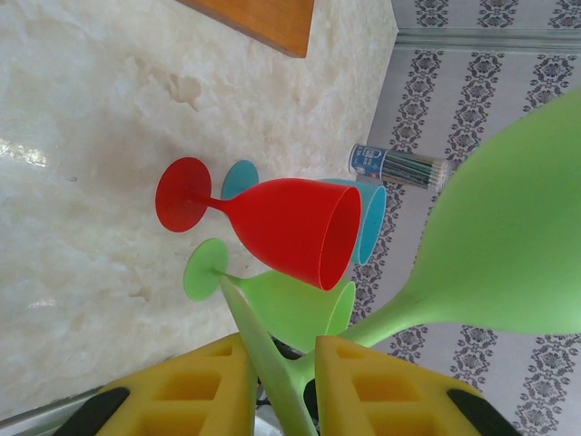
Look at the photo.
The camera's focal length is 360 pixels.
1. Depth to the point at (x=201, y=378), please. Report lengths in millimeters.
71 millimetres
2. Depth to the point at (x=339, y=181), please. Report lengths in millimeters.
368 millimetres
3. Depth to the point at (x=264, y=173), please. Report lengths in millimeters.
475 millimetres
